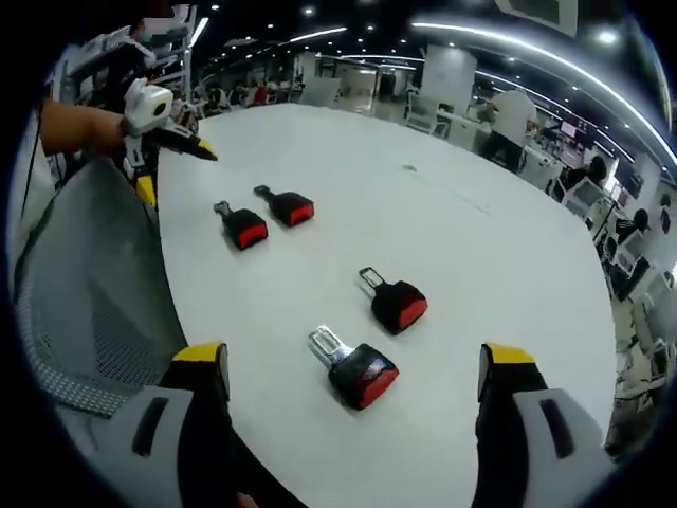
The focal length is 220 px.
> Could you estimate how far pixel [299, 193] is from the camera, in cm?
~44 centimetres
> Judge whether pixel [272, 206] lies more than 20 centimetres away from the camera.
Yes
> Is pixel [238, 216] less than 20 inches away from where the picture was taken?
Yes
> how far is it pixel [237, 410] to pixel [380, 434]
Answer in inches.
~5 inches
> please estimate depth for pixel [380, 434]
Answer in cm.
~15 centimetres
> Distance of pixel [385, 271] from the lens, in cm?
~31 centimetres
